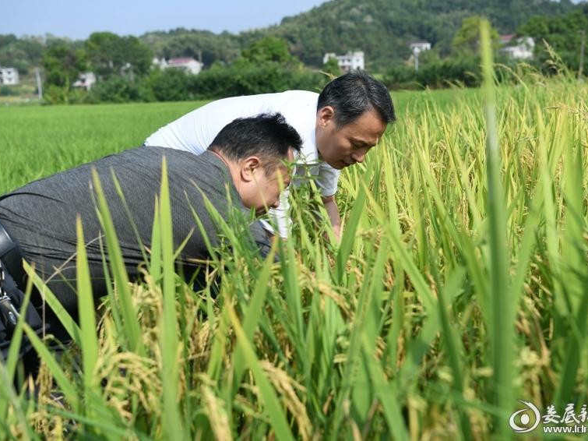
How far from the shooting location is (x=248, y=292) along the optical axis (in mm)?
1120

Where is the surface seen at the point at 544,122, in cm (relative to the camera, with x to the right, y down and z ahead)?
(115, -45, 290)

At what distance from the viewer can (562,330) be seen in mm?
787

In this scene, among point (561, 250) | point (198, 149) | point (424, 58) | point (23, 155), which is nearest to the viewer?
point (561, 250)

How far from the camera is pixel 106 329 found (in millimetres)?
1276

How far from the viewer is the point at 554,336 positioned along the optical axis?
0.86m

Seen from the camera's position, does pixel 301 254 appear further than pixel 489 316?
Yes

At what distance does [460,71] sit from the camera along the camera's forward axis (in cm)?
2736

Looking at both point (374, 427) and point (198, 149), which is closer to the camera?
point (374, 427)

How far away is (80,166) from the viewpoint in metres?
1.73

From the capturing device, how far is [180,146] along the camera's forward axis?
268 centimetres

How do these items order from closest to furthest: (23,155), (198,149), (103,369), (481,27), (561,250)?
(481,27), (103,369), (561,250), (198,149), (23,155)

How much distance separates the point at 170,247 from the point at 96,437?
257mm

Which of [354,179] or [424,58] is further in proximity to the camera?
[424,58]

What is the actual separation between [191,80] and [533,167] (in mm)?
40880

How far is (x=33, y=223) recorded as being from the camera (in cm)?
153

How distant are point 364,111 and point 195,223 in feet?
3.57

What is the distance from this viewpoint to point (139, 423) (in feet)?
3.10

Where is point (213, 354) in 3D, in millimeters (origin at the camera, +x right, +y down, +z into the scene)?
(-109, 182, 869)

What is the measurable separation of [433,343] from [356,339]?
10.7 inches

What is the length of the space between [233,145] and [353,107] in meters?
0.84

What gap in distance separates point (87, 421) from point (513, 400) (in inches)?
18.1

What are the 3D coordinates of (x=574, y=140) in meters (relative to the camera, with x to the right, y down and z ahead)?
(0.94, -0.27, 2.11)
